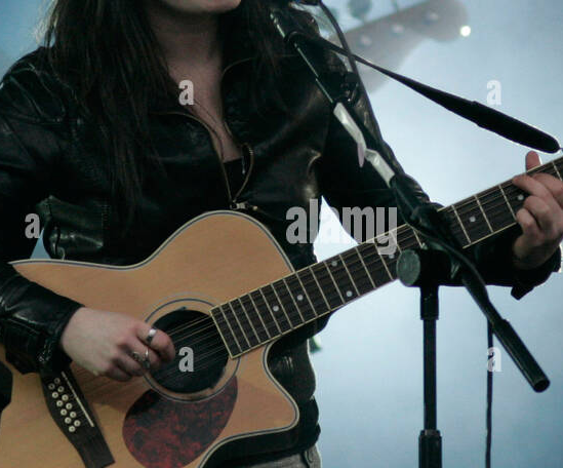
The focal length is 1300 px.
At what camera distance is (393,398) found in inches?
131

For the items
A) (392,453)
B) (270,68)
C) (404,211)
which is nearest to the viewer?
(404,211)

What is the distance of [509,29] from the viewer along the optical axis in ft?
11.0

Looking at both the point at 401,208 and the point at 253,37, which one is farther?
the point at 253,37

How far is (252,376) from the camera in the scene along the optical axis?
1955 mm

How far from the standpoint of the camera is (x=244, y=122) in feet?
6.78

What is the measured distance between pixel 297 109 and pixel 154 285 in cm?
36

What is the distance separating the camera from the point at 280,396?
193 centimetres

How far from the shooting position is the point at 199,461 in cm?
186

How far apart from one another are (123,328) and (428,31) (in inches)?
67.9

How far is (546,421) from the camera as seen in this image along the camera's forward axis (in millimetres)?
3333

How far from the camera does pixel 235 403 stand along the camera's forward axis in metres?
1.92

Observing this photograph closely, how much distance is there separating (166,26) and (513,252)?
2.22 ft

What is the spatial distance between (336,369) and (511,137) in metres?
1.61

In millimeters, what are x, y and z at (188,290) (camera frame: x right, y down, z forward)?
(-144, 88, 2013)

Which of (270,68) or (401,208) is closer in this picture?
(401,208)

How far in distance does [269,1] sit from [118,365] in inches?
21.7

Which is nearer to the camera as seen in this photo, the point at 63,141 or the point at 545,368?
the point at 63,141

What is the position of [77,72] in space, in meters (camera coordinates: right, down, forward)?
(-0.32, -0.25, 2.07)

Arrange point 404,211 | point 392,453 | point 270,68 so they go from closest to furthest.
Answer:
point 404,211, point 270,68, point 392,453

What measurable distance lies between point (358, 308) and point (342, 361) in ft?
0.47

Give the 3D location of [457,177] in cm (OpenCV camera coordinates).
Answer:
(46, -15, 335)

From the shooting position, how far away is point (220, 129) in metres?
2.08
